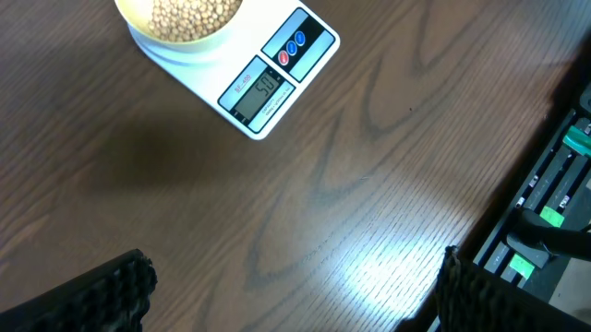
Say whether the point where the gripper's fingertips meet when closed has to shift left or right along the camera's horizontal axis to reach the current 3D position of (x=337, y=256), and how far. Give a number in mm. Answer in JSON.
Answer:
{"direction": "right", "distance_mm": 44}

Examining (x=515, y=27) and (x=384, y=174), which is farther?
(x=515, y=27)

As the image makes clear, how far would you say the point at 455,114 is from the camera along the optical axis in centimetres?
34.9

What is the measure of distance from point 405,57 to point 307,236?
0.238 meters

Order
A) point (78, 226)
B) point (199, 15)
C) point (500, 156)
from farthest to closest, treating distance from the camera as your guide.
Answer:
point (500, 156), point (78, 226), point (199, 15)

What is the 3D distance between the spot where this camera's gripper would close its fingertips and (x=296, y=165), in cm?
24.1

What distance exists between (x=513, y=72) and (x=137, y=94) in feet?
1.452

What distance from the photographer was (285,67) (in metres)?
0.326

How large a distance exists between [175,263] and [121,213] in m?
0.079

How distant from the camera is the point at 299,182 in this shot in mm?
332

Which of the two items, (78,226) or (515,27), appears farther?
(515,27)

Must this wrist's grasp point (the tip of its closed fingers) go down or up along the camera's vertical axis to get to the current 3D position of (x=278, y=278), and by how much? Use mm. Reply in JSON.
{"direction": "down", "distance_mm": 87}

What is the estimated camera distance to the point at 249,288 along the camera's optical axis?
0.318m

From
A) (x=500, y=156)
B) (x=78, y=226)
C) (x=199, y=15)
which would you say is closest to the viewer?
(x=199, y=15)

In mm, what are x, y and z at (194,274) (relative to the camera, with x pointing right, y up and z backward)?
(-110, -115, -316)

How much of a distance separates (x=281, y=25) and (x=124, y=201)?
256mm

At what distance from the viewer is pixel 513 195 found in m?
0.332

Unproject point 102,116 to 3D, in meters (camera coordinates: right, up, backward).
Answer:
(-0.217, 0.055, -0.329)

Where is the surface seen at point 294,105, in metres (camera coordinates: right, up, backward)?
(-0.004, 0.069, -0.341)

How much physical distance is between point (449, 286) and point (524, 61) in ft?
1.282

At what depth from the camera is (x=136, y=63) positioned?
1.105 feet

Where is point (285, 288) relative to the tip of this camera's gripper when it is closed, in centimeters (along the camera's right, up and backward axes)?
(-1.2, -9.7, -22.4)

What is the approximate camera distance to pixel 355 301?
0.322 meters

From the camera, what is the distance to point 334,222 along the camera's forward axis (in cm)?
33.0

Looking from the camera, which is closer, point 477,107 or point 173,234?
point 173,234

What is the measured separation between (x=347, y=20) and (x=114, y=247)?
0.365 metres

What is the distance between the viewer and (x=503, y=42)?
1.186ft
